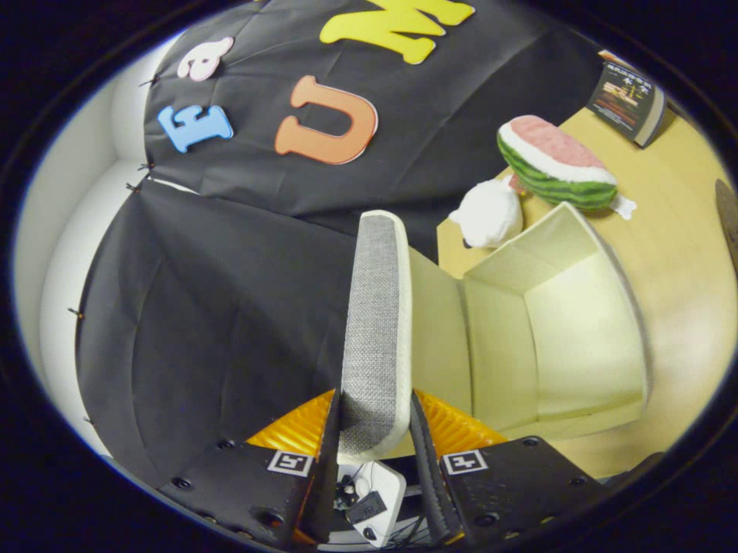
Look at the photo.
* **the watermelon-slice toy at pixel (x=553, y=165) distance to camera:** 10.7 in
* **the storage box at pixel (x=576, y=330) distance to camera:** 10.5 in
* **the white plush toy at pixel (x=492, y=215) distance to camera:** 17.4 in
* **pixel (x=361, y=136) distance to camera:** 25.2 in
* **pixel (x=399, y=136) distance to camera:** 24.5 in
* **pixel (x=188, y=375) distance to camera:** 24.7 in
